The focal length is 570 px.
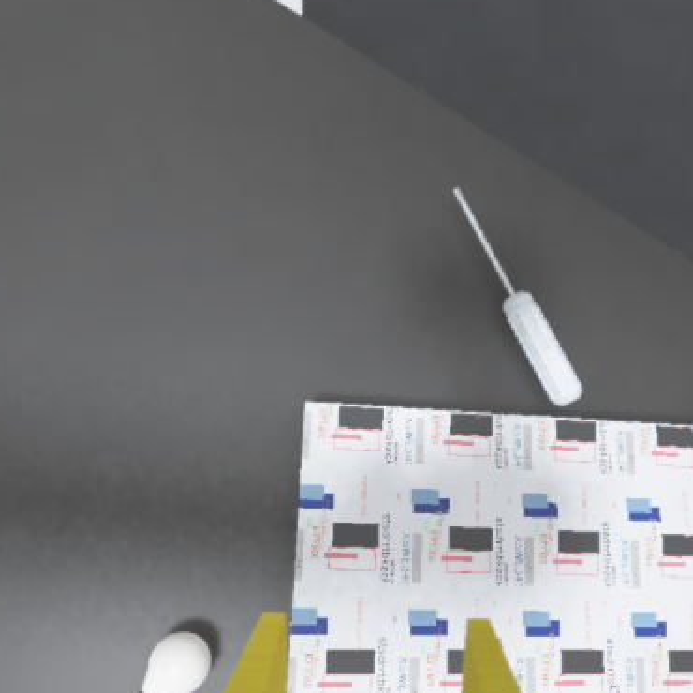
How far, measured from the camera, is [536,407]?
31.2cm

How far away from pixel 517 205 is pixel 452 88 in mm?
464

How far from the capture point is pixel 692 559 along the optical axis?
266mm

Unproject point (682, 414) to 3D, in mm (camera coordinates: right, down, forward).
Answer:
(197, 40, 318)

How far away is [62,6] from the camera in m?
0.354

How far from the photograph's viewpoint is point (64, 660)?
258 millimetres

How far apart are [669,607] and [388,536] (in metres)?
0.144

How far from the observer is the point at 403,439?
0.889 ft

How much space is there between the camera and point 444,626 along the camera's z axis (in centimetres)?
24.8

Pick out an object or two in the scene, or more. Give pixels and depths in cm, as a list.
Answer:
- screwdriver (532, 332): 30.6 cm
- book (536, 551): 26.1 cm
- bulb (167, 678): 23.6 cm

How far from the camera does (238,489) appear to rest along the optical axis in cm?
28.6

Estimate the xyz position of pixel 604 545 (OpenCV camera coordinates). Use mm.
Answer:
(127, 98, 264)

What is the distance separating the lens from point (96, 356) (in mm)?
299
